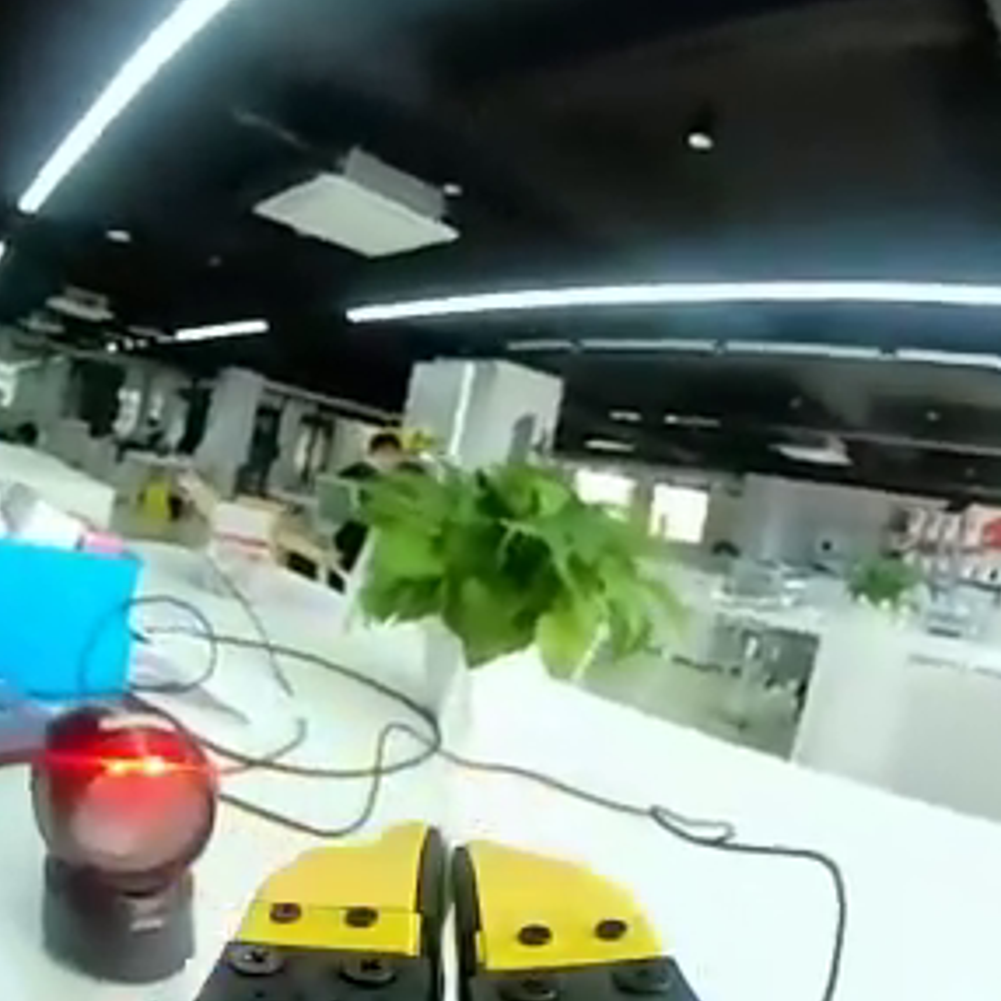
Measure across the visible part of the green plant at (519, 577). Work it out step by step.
Real size ≈ 20.5 cm
Edges: (519, 456), (519, 652)
Apparent size = 652 − 456 = 196 px
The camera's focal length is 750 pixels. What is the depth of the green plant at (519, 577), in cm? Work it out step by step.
Depth = focal length × real size / apparent size = 750 × 20.5 / 196 = 78.4 cm
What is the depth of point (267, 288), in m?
5.424
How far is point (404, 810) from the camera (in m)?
0.560
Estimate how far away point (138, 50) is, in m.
2.526
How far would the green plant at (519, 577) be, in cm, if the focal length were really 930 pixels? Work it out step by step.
Depth = focal length × real size / apparent size = 930 × 20.5 / 196 = 97.3 cm
